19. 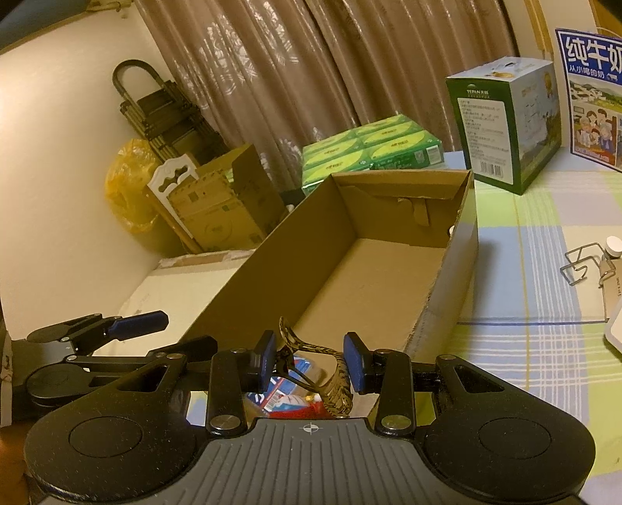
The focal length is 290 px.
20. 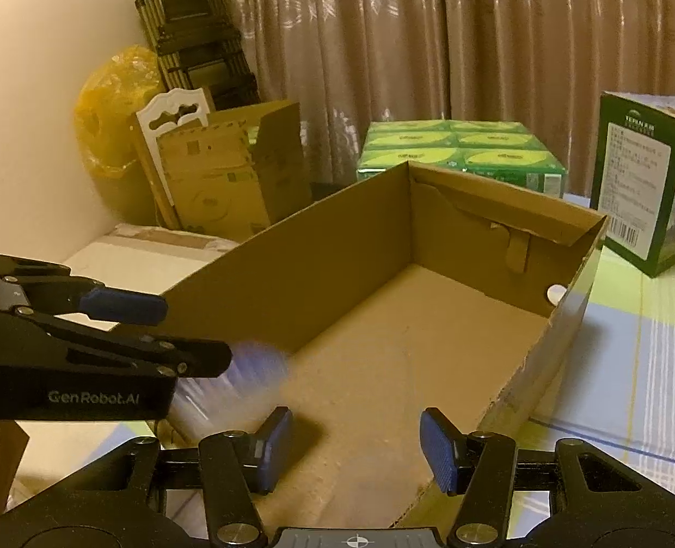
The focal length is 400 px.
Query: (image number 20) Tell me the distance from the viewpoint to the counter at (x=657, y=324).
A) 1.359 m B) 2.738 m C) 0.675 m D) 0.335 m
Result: D)
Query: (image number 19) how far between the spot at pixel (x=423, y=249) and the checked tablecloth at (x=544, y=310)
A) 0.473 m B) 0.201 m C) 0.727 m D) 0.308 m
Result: B)
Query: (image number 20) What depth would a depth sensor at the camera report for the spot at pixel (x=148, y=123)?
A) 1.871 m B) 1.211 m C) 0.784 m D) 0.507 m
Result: B)
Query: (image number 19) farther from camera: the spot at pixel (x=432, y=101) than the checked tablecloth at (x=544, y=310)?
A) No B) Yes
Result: B)
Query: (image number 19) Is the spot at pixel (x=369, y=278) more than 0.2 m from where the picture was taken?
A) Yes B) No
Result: A)
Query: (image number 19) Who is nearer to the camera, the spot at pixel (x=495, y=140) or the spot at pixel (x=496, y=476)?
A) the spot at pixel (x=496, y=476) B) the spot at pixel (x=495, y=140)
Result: A)
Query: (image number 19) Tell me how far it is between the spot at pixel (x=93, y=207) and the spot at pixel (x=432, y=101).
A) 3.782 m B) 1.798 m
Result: B)
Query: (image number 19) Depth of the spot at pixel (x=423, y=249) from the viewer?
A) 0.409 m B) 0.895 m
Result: A)
